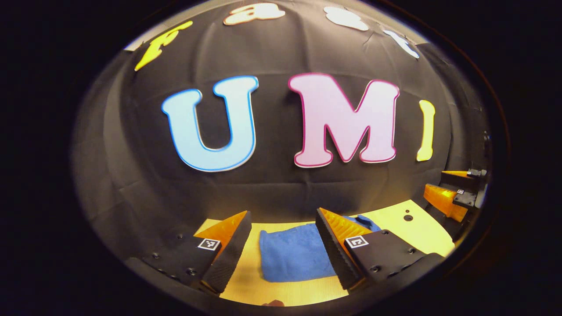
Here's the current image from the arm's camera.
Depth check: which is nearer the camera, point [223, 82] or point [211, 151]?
point [223, 82]
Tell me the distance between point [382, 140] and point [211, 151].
approximately 585 millimetres
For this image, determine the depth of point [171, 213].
approximately 508 millimetres
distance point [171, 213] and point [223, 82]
approximately 710 millimetres
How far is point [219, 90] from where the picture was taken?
approximately 339 millimetres
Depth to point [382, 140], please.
approximately 398 millimetres
